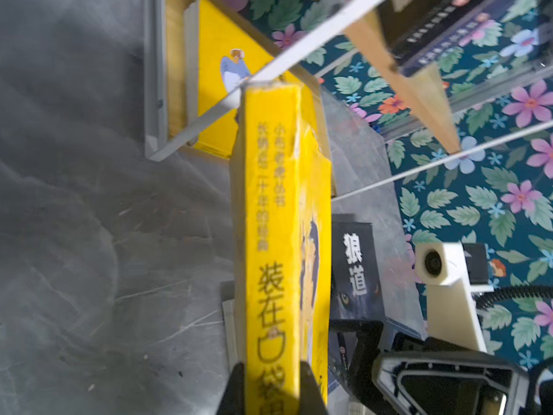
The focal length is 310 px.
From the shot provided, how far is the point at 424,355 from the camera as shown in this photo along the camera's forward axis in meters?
0.189

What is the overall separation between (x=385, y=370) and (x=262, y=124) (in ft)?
0.546

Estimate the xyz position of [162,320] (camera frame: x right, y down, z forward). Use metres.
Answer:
(-0.094, 0.087, 0.258)

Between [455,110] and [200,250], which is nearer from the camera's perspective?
[200,250]

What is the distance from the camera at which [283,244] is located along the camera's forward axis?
0.070 metres

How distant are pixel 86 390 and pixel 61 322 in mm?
45

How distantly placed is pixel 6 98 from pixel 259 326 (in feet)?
0.813

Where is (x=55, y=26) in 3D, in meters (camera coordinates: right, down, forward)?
(-0.178, -0.137, 0.248)

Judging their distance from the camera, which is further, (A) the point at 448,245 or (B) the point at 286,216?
(A) the point at 448,245

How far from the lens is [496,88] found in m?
0.749

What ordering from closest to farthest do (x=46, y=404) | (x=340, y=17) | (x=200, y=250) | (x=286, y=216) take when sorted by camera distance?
1. (x=286, y=216)
2. (x=340, y=17)
3. (x=46, y=404)
4. (x=200, y=250)

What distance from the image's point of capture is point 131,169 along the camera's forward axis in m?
0.269

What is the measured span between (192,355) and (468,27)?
0.969 feet

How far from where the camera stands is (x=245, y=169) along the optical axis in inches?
2.77

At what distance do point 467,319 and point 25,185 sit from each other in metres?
0.328

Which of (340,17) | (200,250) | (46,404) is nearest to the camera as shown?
(340,17)

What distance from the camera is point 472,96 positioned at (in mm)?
779

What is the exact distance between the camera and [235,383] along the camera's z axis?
83 mm

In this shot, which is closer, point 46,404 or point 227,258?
point 46,404

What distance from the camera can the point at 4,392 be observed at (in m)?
0.177

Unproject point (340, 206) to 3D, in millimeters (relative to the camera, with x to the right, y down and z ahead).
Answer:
(114, -1, 561)

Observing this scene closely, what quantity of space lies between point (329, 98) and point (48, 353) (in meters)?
0.597

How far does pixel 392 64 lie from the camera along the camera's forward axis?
20.2cm
